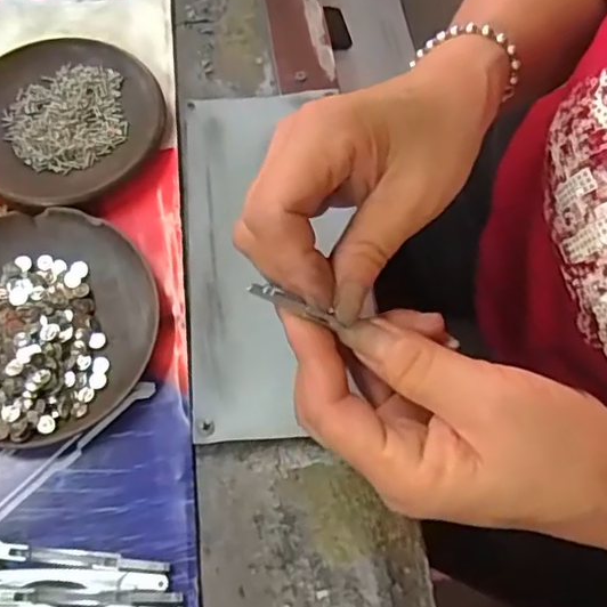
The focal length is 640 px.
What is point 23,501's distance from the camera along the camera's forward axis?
289 mm

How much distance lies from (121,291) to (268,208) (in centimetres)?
13.0

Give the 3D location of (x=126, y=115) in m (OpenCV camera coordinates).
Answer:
(-0.103, -0.109, 0.356)

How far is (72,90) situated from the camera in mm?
359

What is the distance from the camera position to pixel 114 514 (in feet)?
0.958

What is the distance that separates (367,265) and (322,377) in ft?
0.145

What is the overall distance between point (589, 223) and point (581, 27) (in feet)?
0.450

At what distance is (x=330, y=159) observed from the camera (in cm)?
22.0

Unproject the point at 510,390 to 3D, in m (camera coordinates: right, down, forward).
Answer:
(0.067, 0.027, 0.221)

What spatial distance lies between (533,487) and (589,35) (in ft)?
0.840

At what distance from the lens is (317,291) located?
228 mm

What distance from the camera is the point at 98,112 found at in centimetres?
35.8

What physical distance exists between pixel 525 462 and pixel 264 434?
127 millimetres

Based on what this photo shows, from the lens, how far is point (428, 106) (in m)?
0.237

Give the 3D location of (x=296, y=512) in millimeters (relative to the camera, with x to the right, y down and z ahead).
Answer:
(-5, 92, 303)

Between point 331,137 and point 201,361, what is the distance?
0.141 meters

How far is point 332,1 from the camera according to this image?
3.822 ft

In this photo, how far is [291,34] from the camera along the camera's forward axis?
403mm
